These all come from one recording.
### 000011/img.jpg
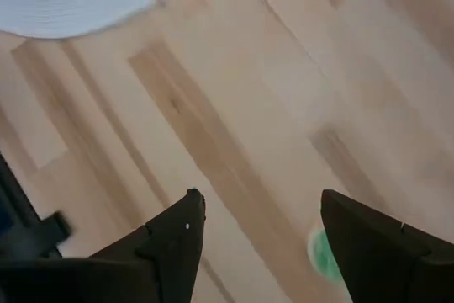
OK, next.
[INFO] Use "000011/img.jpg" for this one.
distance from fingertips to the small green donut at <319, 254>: 5.1 inches.
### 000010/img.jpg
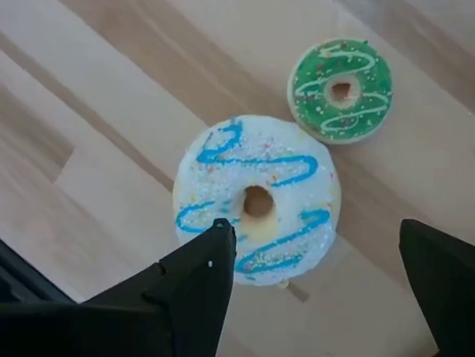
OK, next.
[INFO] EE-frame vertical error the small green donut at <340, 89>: Up by 1.5 inches.
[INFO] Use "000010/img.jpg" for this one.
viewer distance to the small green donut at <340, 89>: 5.9 inches.
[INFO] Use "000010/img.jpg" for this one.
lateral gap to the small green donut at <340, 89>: Right by 0.5 inches.
